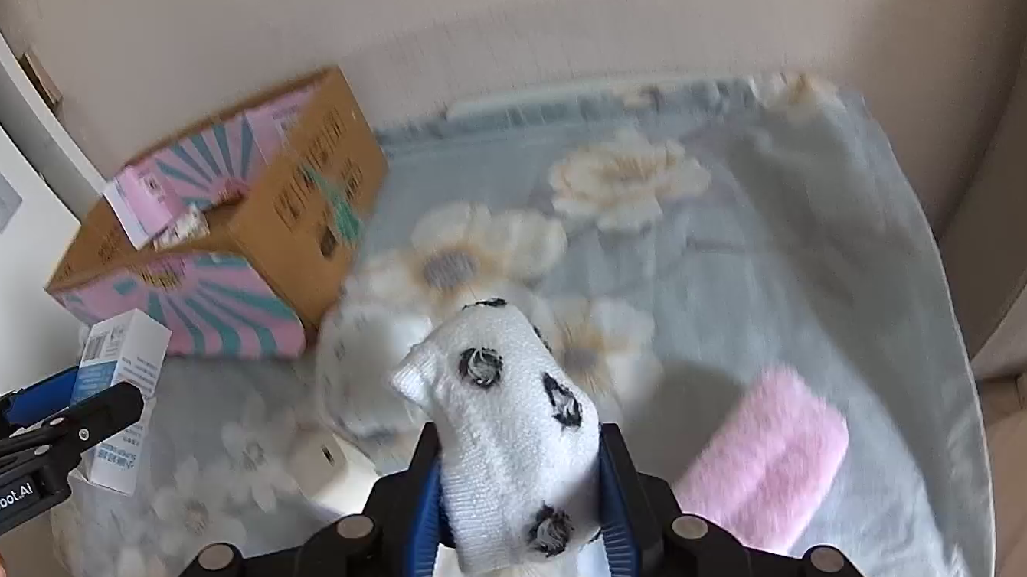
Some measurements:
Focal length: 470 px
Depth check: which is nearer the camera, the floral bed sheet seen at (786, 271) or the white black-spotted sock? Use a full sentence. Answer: Of the two, the floral bed sheet and the white black-spotted sock, the one nearest the camera is the white black-spotted sock.
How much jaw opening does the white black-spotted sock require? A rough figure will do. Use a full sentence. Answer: For the white black-spotted sock, the width is 4 cm.
